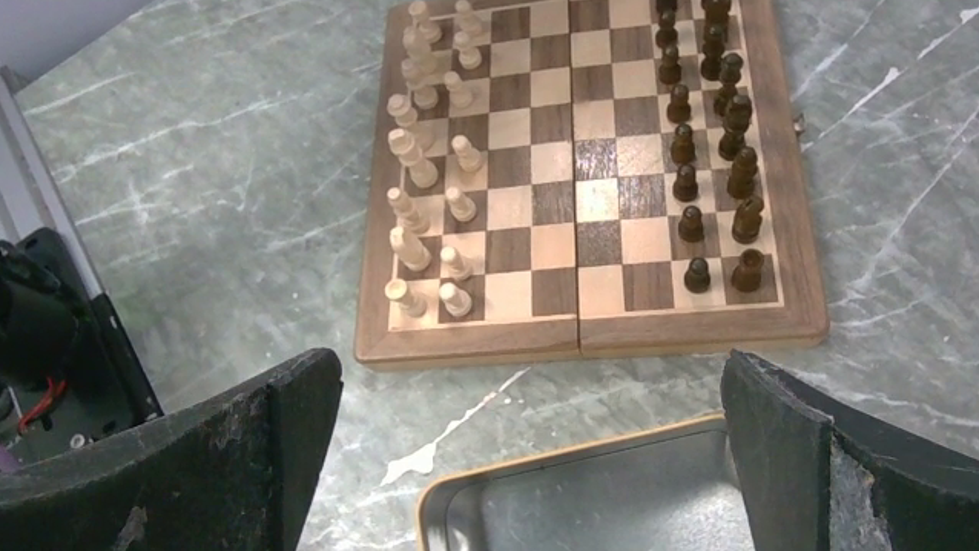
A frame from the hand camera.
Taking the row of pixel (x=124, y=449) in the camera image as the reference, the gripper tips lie above it.
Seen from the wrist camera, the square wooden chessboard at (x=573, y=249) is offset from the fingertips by 1.6cm to the right.
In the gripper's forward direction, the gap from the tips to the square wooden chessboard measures 20.4cm.
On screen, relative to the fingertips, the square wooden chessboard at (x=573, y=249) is higher.
